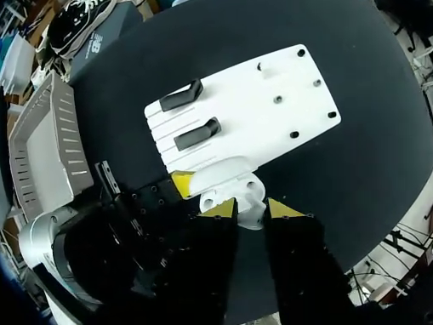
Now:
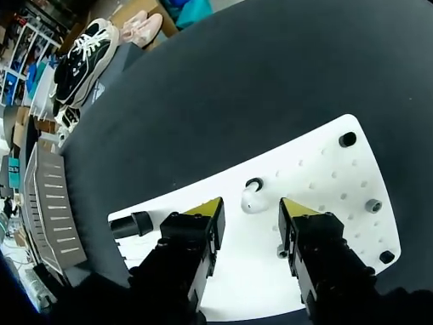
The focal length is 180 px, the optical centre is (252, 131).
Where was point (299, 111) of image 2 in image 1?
[276, 41]
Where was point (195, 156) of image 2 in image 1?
[223, 58]
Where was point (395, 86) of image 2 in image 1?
[325, 38]
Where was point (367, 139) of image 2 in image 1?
[311, 55]
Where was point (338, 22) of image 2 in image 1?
[298, 5]
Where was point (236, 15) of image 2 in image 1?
out of view
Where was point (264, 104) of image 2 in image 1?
[259, 36]
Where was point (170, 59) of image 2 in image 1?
[201, 10]
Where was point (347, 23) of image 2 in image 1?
[303, 6]
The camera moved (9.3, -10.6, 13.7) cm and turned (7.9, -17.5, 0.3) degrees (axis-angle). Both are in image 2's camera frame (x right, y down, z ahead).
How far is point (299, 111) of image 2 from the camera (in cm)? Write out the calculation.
Match in image 1: (276, 41)
Lens distortion: too large to triangulate
Depth ≈ 15.1 cm
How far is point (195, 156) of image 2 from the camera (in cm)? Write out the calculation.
Match in image 1: (223, 58)
Lens distortion: too large to triangulate
Depth ≈ 15.8 cm
